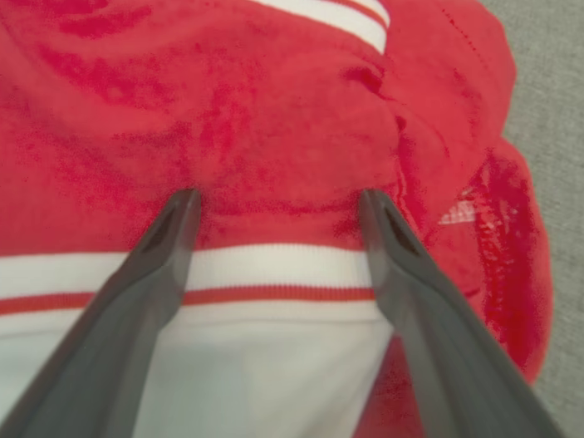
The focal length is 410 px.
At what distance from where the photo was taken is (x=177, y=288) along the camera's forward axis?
0.287 ft

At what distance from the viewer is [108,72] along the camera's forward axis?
106mm

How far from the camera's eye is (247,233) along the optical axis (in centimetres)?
10.0

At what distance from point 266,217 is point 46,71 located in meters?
0.073

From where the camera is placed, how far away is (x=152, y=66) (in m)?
0.107

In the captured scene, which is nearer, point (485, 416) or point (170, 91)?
point (485, 416)

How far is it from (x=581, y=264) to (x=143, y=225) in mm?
128

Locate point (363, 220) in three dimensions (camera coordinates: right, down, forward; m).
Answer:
(0.018, 0.000, 0.103)

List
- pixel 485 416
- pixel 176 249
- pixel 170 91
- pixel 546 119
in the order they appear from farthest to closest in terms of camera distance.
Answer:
pixel 546 119 > pixel 170 91 > pixel 176 249 > pixel 485 416

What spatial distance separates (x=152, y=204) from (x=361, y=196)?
0.179 feet

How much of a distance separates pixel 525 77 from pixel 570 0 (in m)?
0.062

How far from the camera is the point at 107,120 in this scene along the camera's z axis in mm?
103

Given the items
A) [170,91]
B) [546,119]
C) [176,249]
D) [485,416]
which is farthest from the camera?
[546,119]

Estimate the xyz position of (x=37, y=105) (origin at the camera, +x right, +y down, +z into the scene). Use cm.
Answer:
(-6.8, -3.0, 10.1)

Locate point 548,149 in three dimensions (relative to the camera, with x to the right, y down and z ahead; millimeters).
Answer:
(88, -24, 142)

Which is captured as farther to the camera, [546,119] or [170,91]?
[546,119]

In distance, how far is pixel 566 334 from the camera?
0.389 ft

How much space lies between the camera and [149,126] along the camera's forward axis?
104 mm

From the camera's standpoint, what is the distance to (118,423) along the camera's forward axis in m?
0.068

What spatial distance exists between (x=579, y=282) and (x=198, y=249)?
0.111 m

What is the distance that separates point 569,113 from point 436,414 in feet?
0.428

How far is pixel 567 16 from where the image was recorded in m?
0.173
